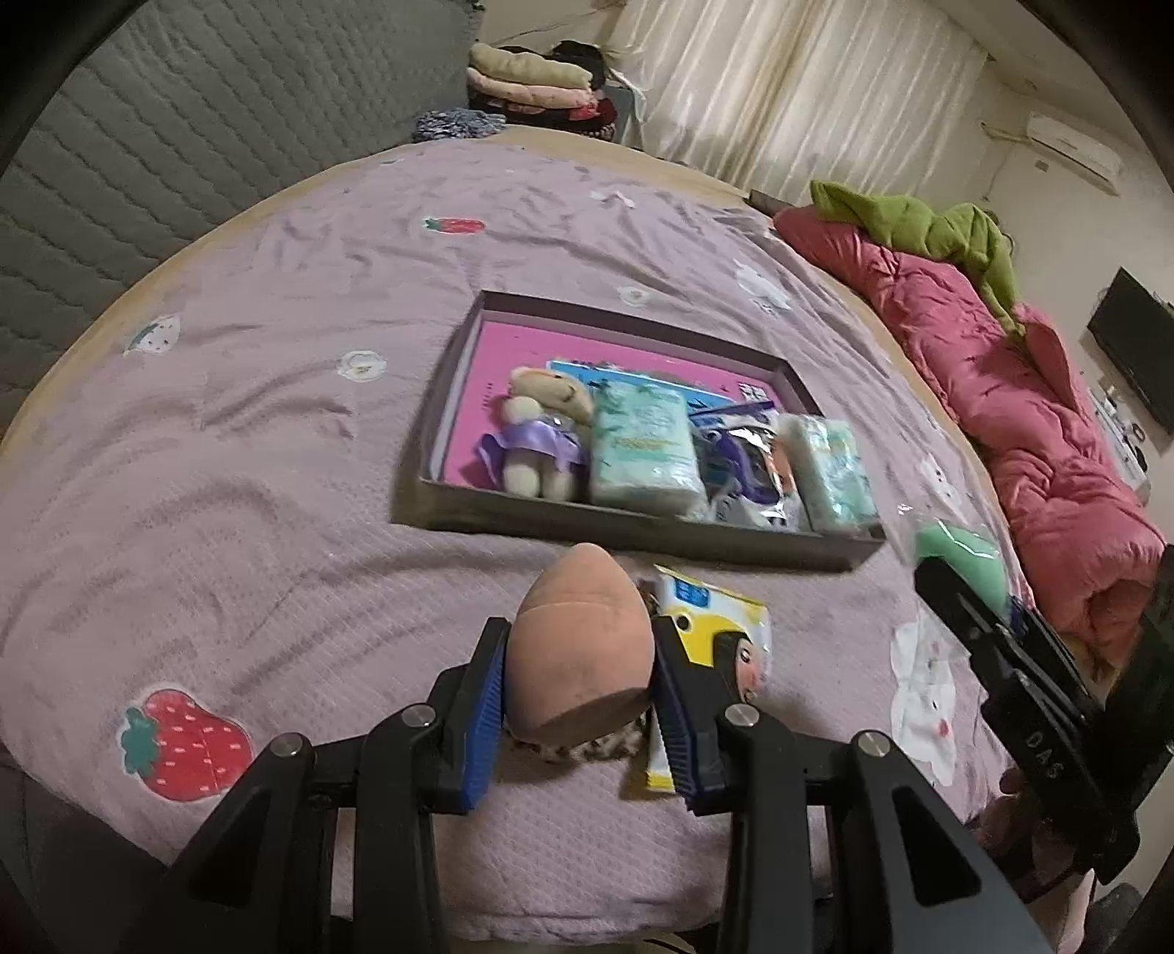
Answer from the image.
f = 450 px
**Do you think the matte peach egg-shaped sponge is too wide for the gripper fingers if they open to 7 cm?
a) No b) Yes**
a) No

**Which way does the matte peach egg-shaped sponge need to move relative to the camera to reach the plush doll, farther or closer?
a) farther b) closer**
a) farther

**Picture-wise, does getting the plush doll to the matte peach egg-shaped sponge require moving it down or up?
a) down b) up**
a) down

